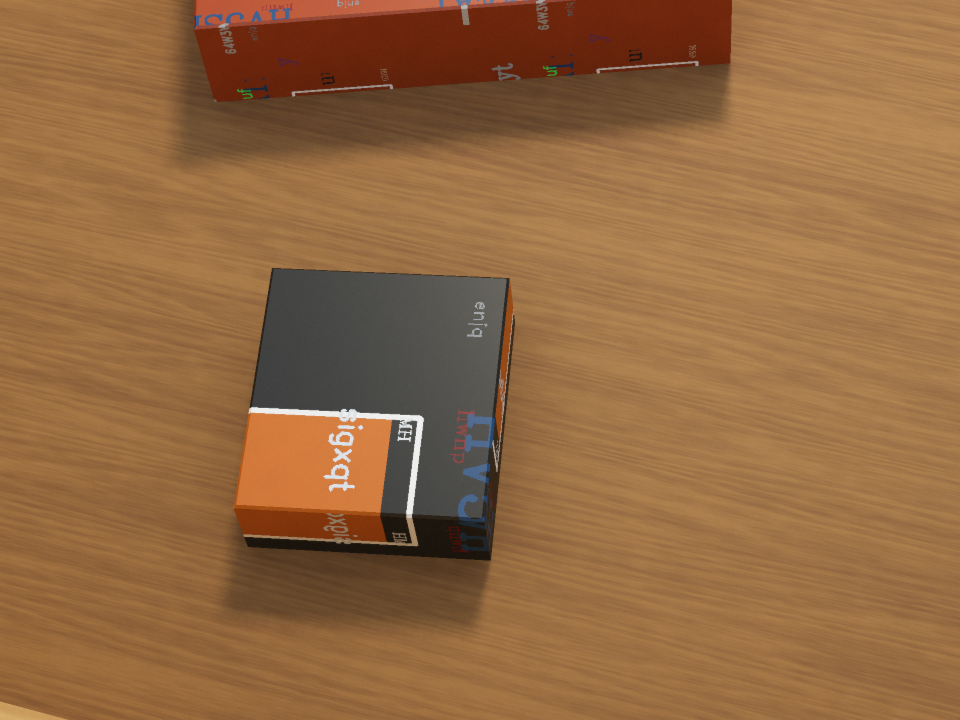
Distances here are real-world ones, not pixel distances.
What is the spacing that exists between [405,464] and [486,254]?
94 mm

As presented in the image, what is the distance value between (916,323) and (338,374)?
17.7cm

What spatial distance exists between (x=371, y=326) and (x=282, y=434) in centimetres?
4.3

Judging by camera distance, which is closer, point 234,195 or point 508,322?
point 508,322

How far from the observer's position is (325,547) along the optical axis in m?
0.710

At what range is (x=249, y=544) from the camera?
71.3 cm

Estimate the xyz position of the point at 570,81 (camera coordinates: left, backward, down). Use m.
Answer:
(-0.029, -0.790, -0.091)

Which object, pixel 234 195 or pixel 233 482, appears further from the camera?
pixel 234 195

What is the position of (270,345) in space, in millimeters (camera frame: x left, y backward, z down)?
(62, -717, -4)

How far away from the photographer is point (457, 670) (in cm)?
69.2

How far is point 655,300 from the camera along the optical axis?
2.451 ft

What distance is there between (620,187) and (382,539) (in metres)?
0.145

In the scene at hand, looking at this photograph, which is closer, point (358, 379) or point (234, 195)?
point (358, 379)

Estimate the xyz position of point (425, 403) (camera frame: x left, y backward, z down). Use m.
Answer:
(0.016, -0.703, 0.013)

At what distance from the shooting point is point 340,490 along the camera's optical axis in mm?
692

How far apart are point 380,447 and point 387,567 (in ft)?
0.123

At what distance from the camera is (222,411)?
73.9 centimetres

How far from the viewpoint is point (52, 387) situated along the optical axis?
2.453ft

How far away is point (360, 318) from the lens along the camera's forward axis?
0.719 m

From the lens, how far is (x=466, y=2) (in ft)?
2.486

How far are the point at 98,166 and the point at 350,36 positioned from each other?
0.308ft
